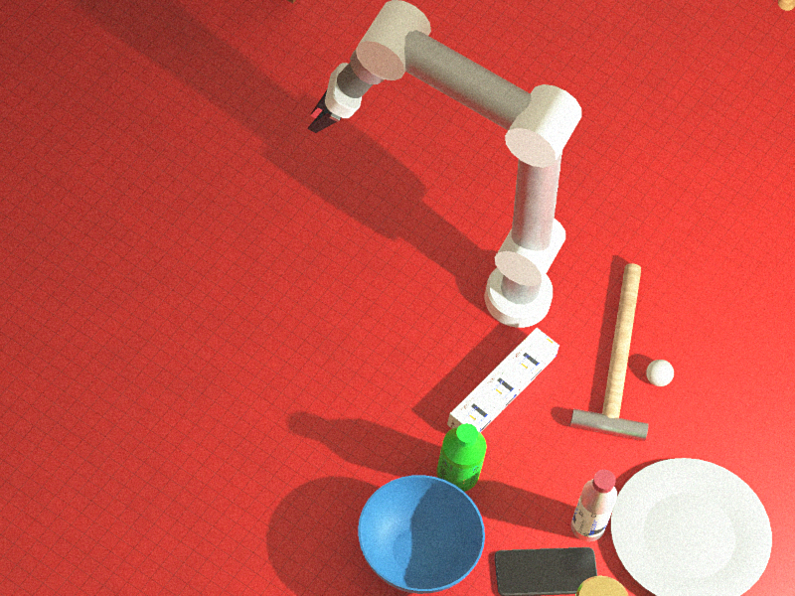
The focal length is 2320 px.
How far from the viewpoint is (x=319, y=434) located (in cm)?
332.2

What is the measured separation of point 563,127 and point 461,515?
57.1 centimetres

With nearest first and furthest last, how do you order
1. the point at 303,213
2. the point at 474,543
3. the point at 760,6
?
the point at 474,543, the point at 303,213, the point at 760,6

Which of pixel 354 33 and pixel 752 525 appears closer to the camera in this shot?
pixel 752 525

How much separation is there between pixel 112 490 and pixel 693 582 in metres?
0.823

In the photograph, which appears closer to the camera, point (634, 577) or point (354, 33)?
point (634, 577)

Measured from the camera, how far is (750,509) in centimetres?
330.2

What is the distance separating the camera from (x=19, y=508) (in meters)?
3.224

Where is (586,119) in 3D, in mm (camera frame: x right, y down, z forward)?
(297, -280, 3644)

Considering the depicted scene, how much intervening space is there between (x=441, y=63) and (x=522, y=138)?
6.35 inches

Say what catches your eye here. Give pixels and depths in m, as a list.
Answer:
- plate (691, 529): 3.289 m
- bottle (594, 507): 3.180 m

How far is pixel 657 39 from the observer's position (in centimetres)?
373.7

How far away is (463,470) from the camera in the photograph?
323.3cm

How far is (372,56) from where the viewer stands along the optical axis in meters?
3.167

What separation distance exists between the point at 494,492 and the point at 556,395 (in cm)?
18.5

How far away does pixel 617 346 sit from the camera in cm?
341.0

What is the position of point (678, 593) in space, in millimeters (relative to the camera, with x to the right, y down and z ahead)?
(390, 411, 3225)

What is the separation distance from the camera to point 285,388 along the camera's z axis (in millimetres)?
3355
